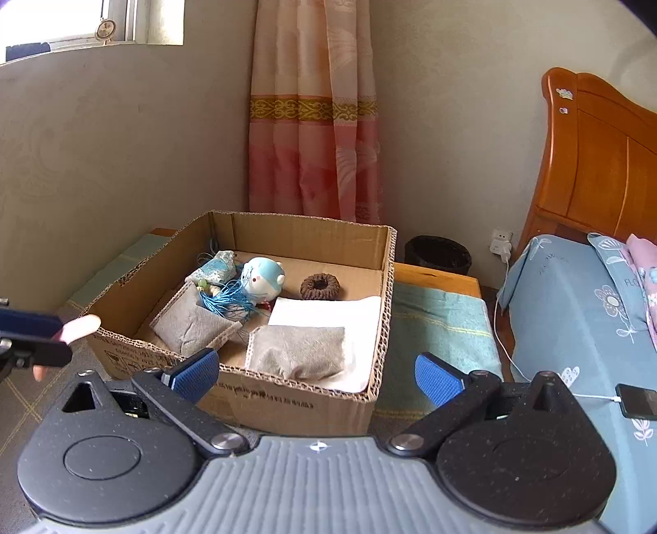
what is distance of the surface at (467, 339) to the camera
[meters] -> Its depth is about 0.307 m.
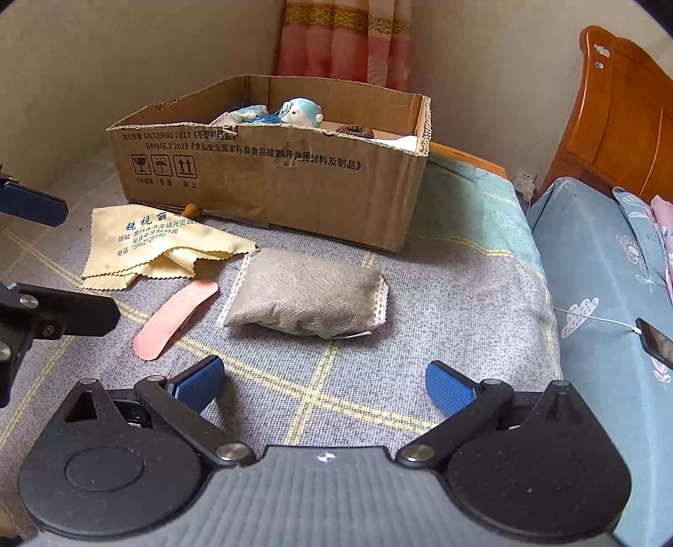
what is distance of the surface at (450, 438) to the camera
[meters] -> Its depth is about 0.067 m.
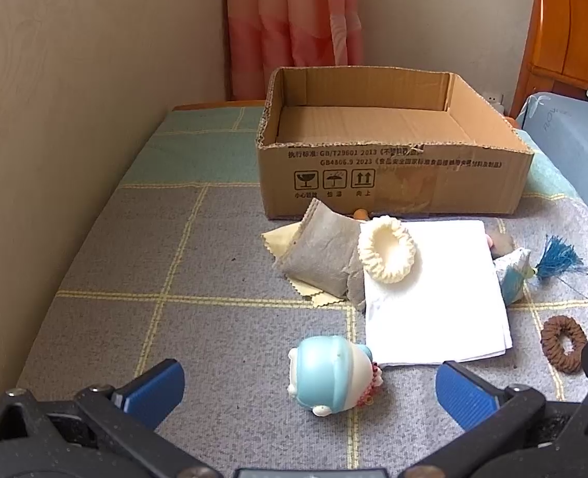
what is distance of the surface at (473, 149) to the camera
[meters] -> Its depth is about 0.298 m.
